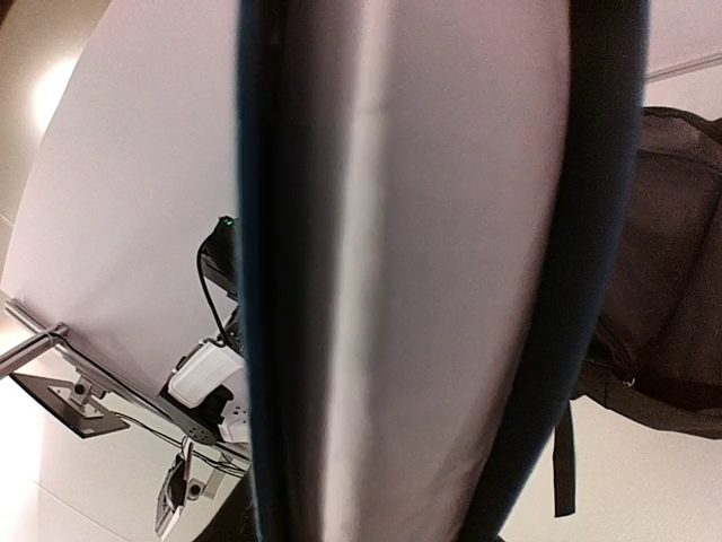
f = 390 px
Q1. Compare the depth of the bag located at (666,281) and the surface at (194,201). Which is farther? Answer in a sentence.
A1. Comparing the surface at (194,201) and the bag located at (666,281), the more distant object is the surface at (194,201).

Q2. In this picture, how far from the camera is the surface at (37,87)? Answer in a sentence.
A2. The distance from the camera to the surface at (37,87) is 906 mm.

Q3. Between the bag located at (666,281) and the surface at (644,347), how far is it? Answer in a sentence.
A3. The distance of the surface at (644,347) from the bag located at (666,281) is about 73 mm.

